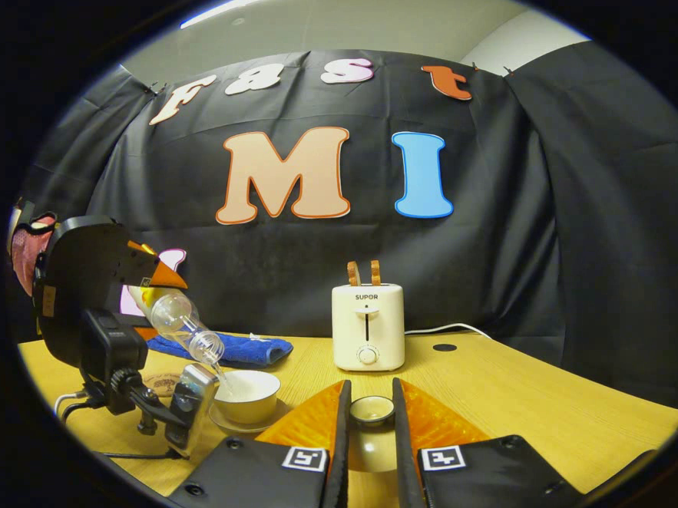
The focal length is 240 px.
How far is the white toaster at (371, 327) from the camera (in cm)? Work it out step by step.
Physical size ≈ 12.8 cm
Edges: (332, 327), (403, 327)
Apparent size = 403 − 332 = 71 px
Depth = focal length × physical size / apparent size = 240 × 12.8 / 71 = 43.3 cm
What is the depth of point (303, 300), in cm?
67.0
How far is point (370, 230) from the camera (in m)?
0.68
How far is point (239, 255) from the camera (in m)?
0.64
